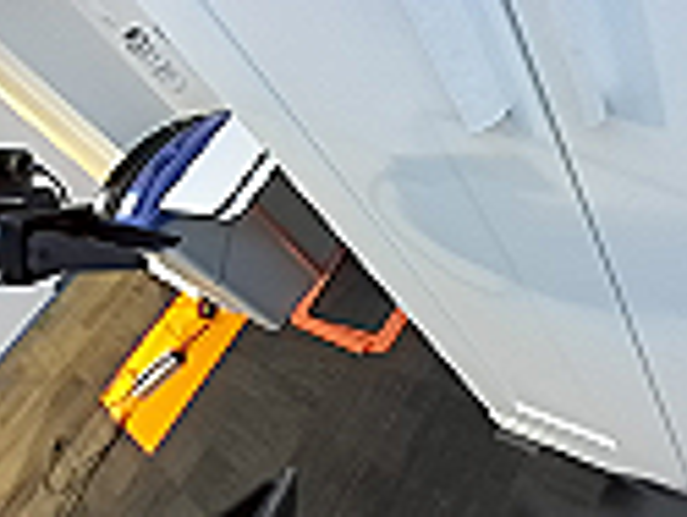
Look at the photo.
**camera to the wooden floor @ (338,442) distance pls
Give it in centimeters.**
The wooden floor @ (338,442) sits about 128.9 centimeters away.

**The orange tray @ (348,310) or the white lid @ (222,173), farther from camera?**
I think the orange tray.

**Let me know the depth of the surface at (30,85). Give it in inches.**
It's about 62.7 inches away.

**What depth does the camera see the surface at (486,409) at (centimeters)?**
Looks like 111.5 centimeters.

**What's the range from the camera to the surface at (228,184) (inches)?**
Maybe 47.8 inches.

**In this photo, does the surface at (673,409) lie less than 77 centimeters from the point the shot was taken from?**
Yep.

